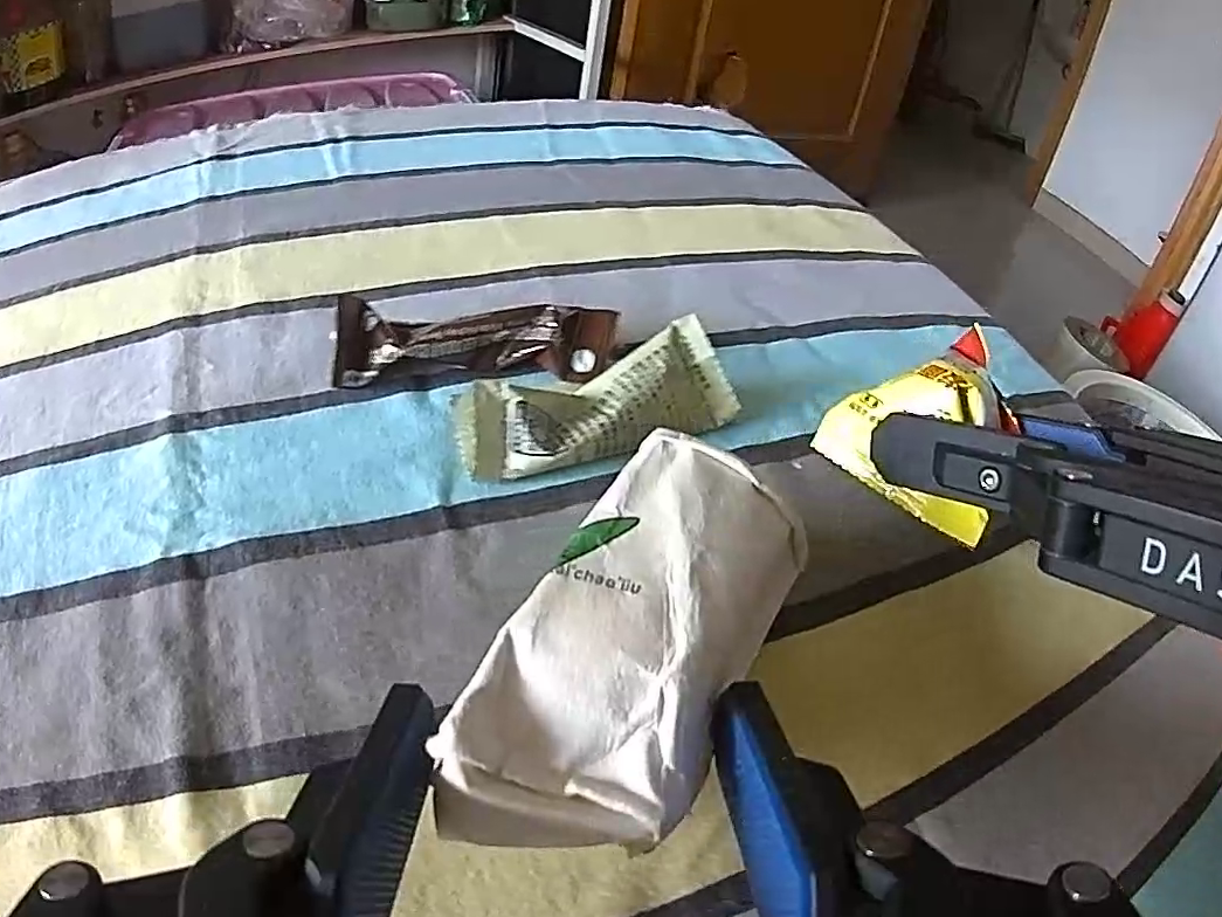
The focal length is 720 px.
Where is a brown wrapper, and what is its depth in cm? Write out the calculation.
Pixel: (571, 340)
Edges: (336, 340), (610, 354)
Apparent size = sqrt((610 - 336)^2 + (354 - 340)^2) = 274 px
True size: about 7.8 cm
Depth = focal length * true size / apparent size = 720 * 7.8 / 274 = 20.5 cm
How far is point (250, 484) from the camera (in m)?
0.169
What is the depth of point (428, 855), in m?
0.118
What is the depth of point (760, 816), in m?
0.087
